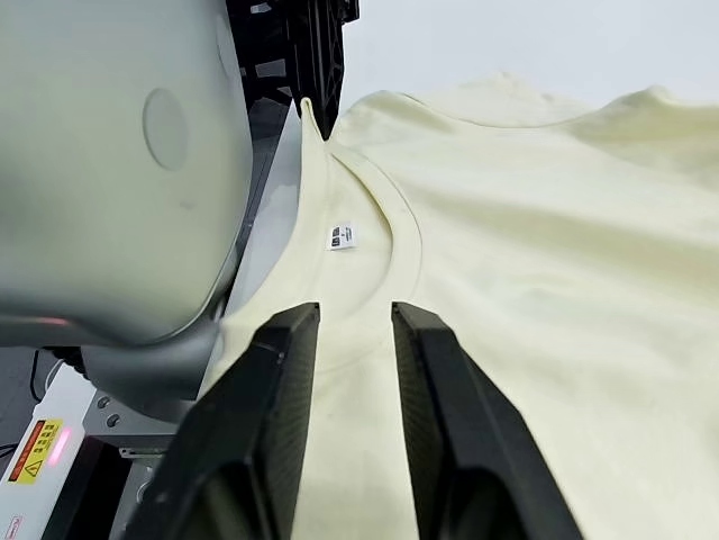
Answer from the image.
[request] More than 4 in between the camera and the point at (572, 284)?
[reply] Yes.
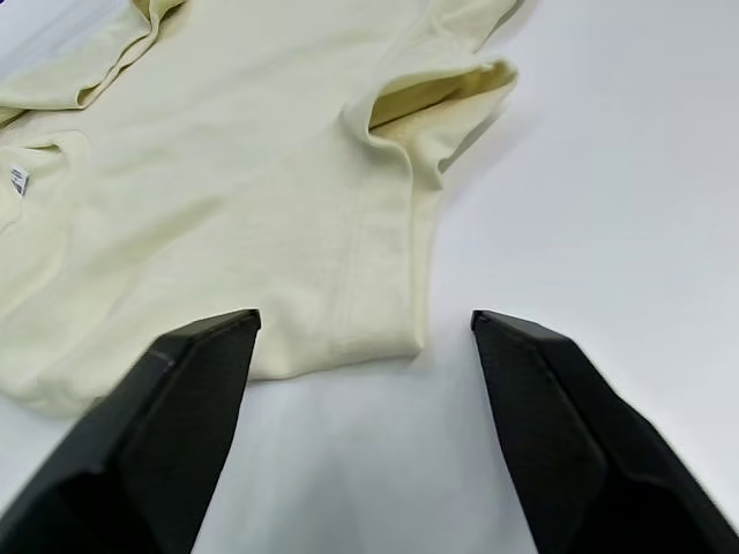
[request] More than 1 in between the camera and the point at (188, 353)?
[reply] Yes.
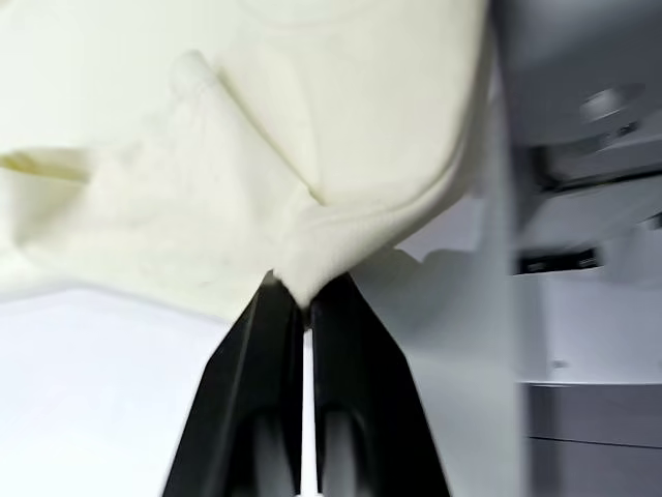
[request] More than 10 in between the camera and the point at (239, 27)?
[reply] No.
